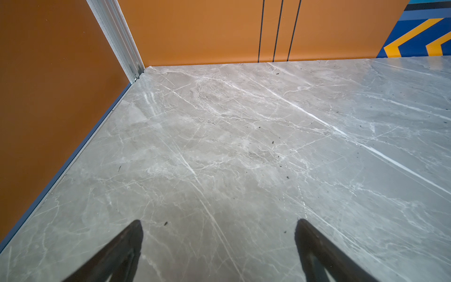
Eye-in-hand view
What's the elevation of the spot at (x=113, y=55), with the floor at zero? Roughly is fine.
Relative to the floor, the height of the spot at (x=113, y=55) is 40 mm.
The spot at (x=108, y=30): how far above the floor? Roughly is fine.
Relative to the floor, the height of the spot at (x=108, y=30) is 84 mm.
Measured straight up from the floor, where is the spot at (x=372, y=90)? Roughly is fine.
The spot at (x=372, y=90) is 0 mm above the floor.
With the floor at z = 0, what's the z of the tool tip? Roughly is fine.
The tool tip's height over the floor is 74 mm.
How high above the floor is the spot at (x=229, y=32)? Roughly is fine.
The spot at (x=229, y=32) is 55 mm above the floor.
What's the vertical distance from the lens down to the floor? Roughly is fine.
The lens's height over the floor is 177 mm.
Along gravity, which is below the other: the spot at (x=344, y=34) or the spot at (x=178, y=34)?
Of the spot at (x=344, y=34) and the spot at (x=178, y=34), the spot at (x=344, y=34) is lower.
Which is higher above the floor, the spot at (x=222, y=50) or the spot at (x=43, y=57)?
Of the spot at (x=222, y=50) and the spot at (x=43, y=57), the spot at (x=43, y=57) is higher.
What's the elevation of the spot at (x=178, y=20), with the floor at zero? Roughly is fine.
The spot at (x=178, y=20) is 85 mm above the floor.
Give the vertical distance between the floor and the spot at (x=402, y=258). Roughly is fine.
The spot at (x=402, y=258) is 0 mm above the floor.
